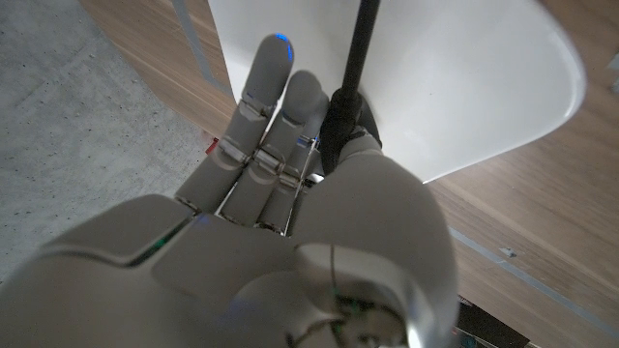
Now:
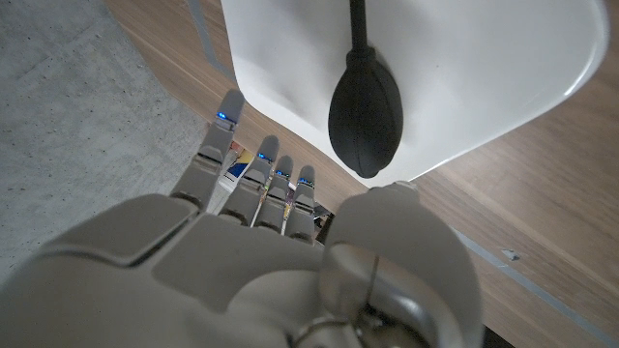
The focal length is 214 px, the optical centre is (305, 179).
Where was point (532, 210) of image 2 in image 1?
[526, 214]
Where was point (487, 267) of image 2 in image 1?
[487, 262]
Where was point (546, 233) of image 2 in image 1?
[541, 234]
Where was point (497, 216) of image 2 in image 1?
[494, 219]
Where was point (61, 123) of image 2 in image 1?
[61, 144]
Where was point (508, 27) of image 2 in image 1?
[495, 70]
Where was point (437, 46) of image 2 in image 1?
[430, 79]
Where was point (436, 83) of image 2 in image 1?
[430, 109]
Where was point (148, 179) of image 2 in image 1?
[149, 189]
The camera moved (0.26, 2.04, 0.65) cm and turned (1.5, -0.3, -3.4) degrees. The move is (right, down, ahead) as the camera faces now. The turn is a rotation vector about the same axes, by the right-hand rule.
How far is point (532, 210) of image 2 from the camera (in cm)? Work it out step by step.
In image 1: (526, 214)
Lens distortion: small
With the camera's turn undone = (526, 214) rotated by (-1.5, 0.3, 3.4) degrees = (527, 233)
Disparity in y = 233 − 210 = 23 px
Pixels from centre = 233 − 179 = 54 px
Depth = (focal length × move down − pixels from centre × move ahead) / disparity = (214 × 2.04 − 54 × 0.65) / 23 = (436.56 − 35.1) / 23 = 401.46 / 23 = 17.5 cm
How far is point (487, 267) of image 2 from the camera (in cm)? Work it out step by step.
In image 1: (487, 262)
Lens distortion: small, but non-square pixels can throw off triangulation
Depth ≈ 28.6 cm
